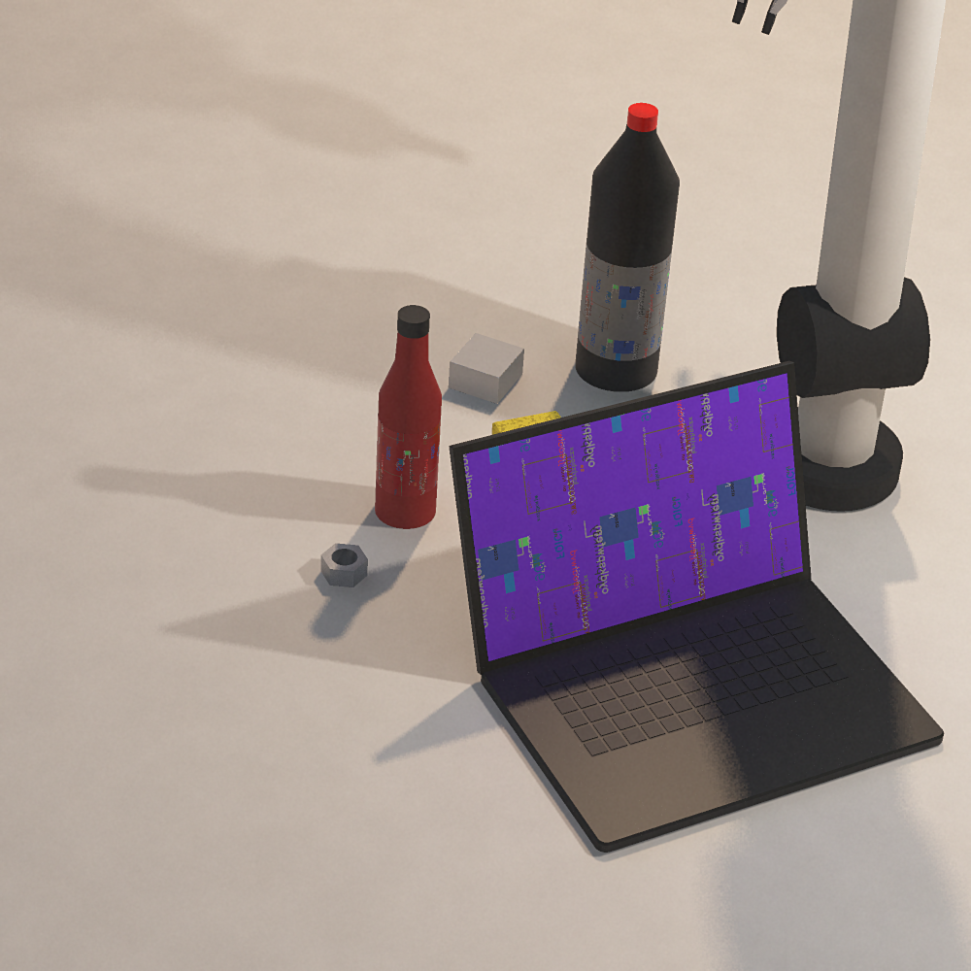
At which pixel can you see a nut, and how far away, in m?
[344, 565], 2.344 m

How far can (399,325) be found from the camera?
2.30m

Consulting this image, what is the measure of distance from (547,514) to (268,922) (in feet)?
1.50

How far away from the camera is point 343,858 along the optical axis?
207.9 cm

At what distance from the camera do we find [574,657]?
2.27 meters

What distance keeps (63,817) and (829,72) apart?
157.6 cm

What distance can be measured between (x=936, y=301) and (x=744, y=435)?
572 mm

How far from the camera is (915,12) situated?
2198 mm

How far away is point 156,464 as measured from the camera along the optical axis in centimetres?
248.3

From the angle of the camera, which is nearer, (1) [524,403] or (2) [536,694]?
(2) [536,694]

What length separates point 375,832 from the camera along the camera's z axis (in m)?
2.10

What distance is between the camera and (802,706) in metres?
2.24

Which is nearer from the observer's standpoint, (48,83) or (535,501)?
(535,501)

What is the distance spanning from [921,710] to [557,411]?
0.55 meters

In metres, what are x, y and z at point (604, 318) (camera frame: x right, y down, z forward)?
(0.122, -0.172, 2.571)

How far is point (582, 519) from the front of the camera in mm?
2256

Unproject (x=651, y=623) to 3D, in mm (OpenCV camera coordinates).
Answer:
(153, 128, 2315)

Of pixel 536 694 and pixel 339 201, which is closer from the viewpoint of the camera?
pixel 536 694
